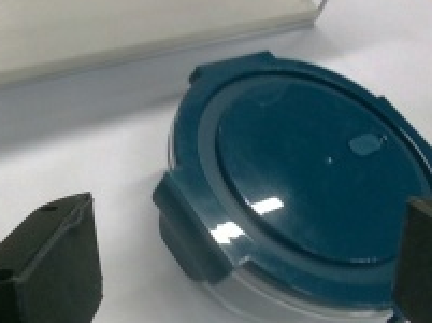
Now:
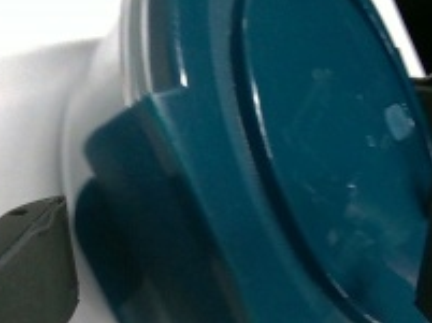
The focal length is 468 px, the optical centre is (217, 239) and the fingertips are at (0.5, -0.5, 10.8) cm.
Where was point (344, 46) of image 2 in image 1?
[309, 118]
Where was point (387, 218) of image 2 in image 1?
[341, 203]
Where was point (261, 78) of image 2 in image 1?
[233, 152]
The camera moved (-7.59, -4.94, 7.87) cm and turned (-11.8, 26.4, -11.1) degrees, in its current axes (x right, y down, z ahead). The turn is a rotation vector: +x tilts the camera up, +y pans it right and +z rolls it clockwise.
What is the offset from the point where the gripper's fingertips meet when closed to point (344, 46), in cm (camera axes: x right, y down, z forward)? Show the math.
Same point in image 1: (309, 118)
Lens distortion: small
Without the rotation = (309, 118) rotated by (11.8, -26.4, 11.1) degrees = (123, 6)
Shift in x = 123 − 344 = -221 px
Pixels from centre = 123 − 217 = -94 px
Depth = (focal length × move right − pixels from centre × move ahead) / shift = (468 × (-7.59) − (-94) × 7.87) / (-221) = (-3552.12 − (-739.78)) / (-221) = -2812.34 / (-221) = 12.7 cm
Right of the camera = (x − centre x) × depth / focal length = (344 − 217) × 12.7 / 468 = 3.4 cm
Down from the camera = (y − centre y) × depth / focal length = (46 − 239) × 12.7 / 468 = -5.2 cm
From the fingertips = (right, down, depth) − fingertips = (3.4, -5.2, 12.7) − (0.5, -0.5, 10.8) = (2.9, -4.7, 1.9) cm
Between the fingers? no
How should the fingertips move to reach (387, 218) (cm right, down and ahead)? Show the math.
Same point in image 1: (341, 203)
Lens distortion: small
Without the rotation = (341, 203) rotated by (11.8, -26.4, 11.1) degrees = (137, 107)
Shift in x = 137 − 387 = -250 px
Pixels from centre = 137 − 217 = -80 px
Depth = (focal length × move right − pixels from centre × move ahead) / shift = (468 × (-7.59) − (-80) × 7.87) / (-250) = (-3552.12 − (-629.6)) / (-250) = -2922.52 / (-250) = 11.7 cm
Right of the camera = (x − centre x) × depth / focal length = (387 − 217) × 11.7 / 468 = 4.2 cm
Down from the camera = (y − centre y) × depth / focal length = (218 − 239) × 11.7 / 468 = -0.5 cm
From the fingertips = (right, down, depth) − fingertips = (4.2, -0.5, 11.7) − (0.5, -0.5, 10.8) = (3.7, 0.0, 0.9) cm
Between the fingers? maybe
